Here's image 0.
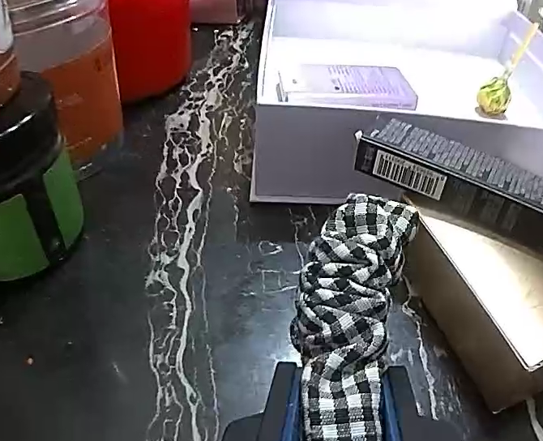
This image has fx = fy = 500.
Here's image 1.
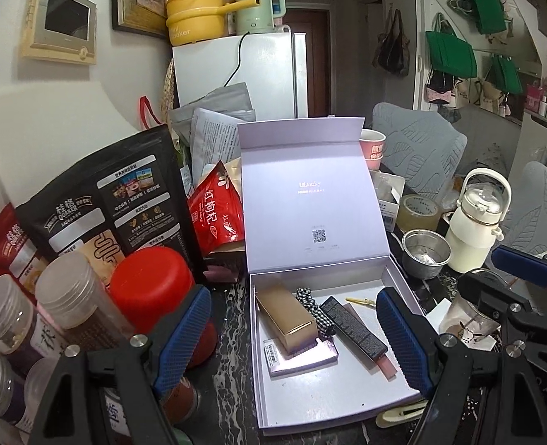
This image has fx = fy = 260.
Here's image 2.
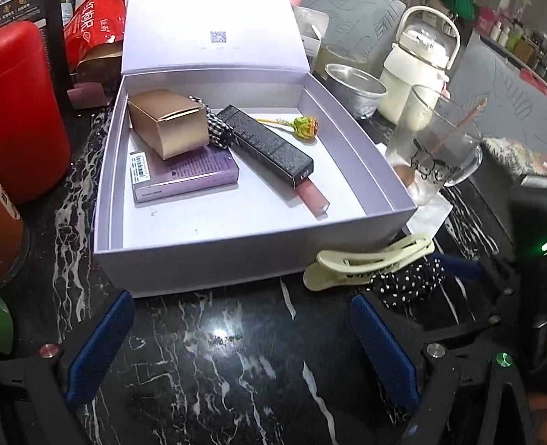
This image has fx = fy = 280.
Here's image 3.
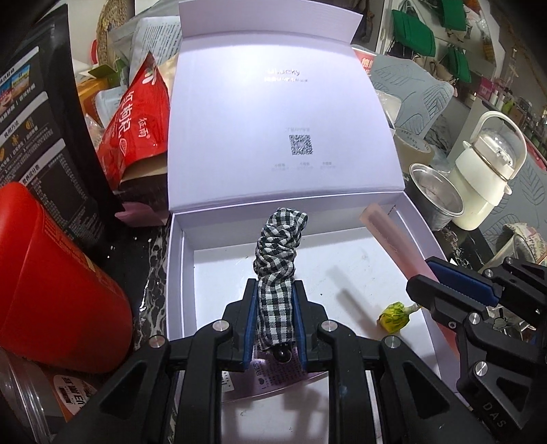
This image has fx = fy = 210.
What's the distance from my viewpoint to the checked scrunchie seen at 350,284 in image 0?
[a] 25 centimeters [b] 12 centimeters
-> b
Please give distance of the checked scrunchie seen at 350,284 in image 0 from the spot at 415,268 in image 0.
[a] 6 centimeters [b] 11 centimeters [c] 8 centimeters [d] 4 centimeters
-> b
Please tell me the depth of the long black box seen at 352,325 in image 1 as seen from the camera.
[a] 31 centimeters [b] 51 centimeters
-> a
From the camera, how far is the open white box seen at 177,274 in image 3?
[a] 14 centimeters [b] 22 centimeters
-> a
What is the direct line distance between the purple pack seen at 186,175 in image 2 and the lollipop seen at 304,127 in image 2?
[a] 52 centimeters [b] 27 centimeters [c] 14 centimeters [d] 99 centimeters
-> c
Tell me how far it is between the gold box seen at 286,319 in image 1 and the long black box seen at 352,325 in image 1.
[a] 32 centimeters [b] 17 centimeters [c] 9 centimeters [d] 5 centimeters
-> c
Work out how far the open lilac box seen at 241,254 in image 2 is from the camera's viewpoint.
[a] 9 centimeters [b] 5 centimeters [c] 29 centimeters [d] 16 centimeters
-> d
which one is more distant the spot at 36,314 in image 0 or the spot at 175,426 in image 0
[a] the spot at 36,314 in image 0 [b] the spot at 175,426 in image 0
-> a
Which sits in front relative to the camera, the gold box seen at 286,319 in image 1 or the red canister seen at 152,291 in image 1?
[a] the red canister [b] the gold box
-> a
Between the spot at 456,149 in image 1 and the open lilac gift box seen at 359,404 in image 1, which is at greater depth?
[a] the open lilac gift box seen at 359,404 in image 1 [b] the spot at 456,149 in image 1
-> b
